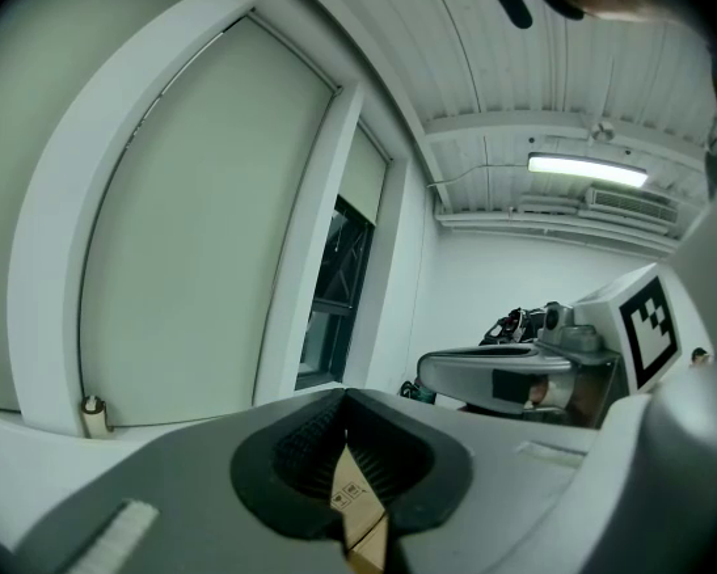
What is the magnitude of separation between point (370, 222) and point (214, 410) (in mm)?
1703

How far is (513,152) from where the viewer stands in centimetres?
153.6

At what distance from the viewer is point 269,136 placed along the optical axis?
2.654 feet

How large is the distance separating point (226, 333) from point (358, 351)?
1.091 metres

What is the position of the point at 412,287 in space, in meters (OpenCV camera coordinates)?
(0.573, 0.005, 2.076)

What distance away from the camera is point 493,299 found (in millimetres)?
2462

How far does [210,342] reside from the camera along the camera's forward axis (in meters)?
0.713

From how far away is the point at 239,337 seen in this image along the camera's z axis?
82.6 centimetres

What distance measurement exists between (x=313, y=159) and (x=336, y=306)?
1.038m

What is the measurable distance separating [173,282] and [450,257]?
10.164 feet

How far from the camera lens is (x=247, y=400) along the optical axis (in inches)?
34.16

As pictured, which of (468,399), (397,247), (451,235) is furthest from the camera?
(451,235)

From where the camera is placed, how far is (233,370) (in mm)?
806

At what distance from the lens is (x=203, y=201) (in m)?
0.634

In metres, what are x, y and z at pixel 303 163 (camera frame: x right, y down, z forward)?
(-0.306, -0.708, 1.004)

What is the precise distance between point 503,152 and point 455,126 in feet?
2.283

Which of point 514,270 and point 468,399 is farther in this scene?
point 514,270

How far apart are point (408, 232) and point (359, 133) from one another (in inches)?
38.49

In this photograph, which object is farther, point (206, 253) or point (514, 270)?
point (514, 270)

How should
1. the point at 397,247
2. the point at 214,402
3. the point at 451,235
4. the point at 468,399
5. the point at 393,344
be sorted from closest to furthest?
the point at 468,399 < the point at 214,402 < the point at 397,247 < the point at 393,344 < the point at 451,235

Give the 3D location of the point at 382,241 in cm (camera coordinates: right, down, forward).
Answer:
(20.4, -39.3, 169.0)

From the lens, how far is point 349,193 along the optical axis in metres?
1.397
